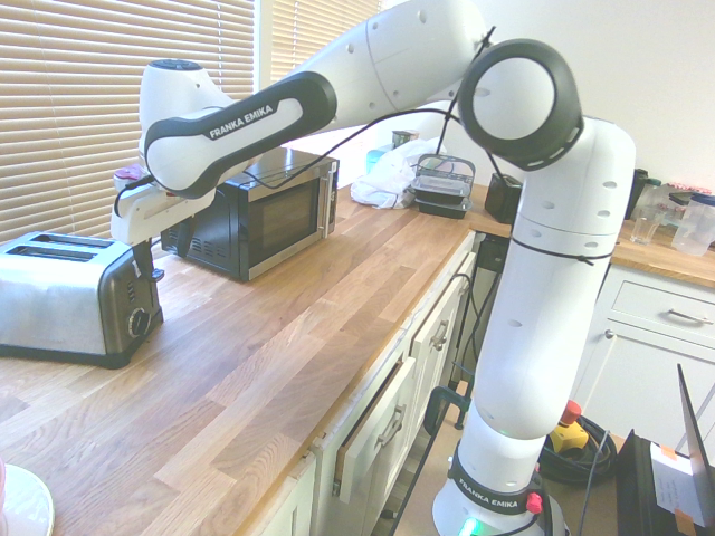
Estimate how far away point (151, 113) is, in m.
0.590
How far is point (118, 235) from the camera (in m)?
0.641
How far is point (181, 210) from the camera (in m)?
0.726
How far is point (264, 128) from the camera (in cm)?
48.7
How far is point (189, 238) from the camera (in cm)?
79.9
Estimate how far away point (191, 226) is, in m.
0.788
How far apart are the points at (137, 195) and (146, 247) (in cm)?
10.0
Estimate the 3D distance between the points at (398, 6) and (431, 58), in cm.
7.0
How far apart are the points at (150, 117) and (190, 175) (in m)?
0.143
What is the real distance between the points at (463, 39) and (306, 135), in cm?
19.0
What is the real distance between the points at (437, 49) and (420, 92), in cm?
4.6
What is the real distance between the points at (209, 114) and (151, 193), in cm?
16.4
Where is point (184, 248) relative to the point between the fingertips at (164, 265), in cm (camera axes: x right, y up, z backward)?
2.8, 3.1, -2.0
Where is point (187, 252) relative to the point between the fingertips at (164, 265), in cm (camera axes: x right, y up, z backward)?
2.9, 2.3, -2.9
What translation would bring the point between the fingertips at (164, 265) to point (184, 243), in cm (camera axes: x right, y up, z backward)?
3.0, 3.9, -1.5
